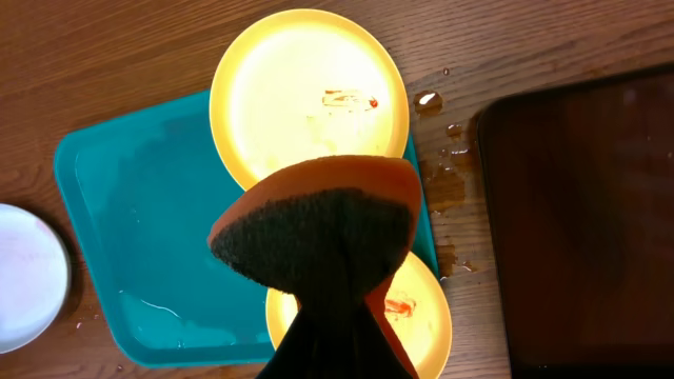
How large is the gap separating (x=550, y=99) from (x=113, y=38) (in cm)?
44.1

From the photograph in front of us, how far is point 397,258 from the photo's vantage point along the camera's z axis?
9.0cm

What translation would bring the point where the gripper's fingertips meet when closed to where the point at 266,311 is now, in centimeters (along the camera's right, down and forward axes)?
(-7.1, 9.6, 26.7)

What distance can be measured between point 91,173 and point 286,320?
0.294 metres

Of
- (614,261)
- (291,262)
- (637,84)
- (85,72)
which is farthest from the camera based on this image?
(85,72)

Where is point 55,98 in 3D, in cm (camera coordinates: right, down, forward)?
(-33.2, -10.7, 40.3)

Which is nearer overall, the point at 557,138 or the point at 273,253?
the point at 273,253

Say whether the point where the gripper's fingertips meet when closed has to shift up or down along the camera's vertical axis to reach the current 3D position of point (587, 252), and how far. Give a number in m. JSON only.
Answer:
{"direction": "down", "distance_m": 0.023}

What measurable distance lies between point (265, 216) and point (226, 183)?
0.984ft

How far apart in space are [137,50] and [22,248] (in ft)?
1.061

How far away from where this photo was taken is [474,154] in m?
0.310

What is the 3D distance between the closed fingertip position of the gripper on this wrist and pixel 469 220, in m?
0.261

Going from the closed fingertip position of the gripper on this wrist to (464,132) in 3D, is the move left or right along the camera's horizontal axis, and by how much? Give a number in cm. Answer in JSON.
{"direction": "right", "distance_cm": 11.9}

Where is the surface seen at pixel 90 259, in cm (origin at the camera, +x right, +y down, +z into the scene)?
(-30.5, 9.0, 42.4)

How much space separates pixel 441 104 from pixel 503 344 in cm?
24.5

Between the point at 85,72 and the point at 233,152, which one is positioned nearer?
the point at 233,152

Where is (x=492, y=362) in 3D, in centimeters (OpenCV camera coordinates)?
(16.1, 17.8, 34.5)

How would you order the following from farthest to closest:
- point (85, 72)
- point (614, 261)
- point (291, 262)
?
1. point (85, 72)
2. point (614, 261)
3. point (291, 262)

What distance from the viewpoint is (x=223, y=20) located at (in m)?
0.339

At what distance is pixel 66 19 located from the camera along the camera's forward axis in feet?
1.242

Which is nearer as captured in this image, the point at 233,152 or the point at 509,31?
the point at 509,31

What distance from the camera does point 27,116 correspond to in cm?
41.7

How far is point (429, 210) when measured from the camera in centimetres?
33.0

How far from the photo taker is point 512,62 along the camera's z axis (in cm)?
28.9

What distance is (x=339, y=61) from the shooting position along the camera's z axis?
11.88 inches

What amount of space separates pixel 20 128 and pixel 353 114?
0.424 m

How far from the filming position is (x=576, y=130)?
0.285 meters
